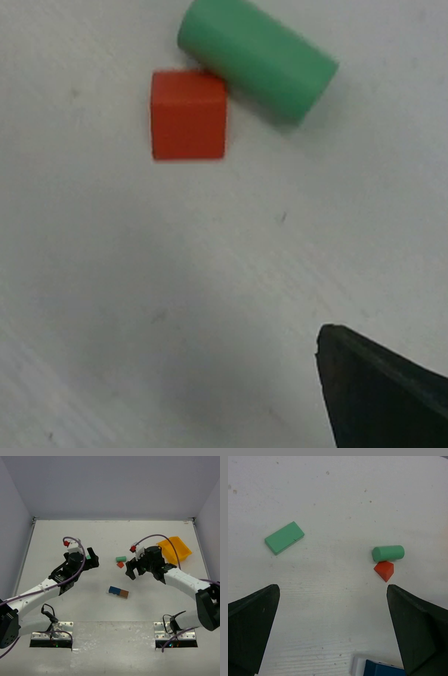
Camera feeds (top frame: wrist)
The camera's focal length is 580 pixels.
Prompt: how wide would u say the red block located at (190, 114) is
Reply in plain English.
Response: Best guess: 3.0 cm.

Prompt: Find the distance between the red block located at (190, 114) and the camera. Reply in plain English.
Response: About 22.4 cm.

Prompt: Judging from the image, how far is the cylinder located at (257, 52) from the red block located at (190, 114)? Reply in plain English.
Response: I'd say 3.4 cm.

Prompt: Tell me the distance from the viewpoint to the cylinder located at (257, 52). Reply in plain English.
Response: 21.5 cm, roughly.

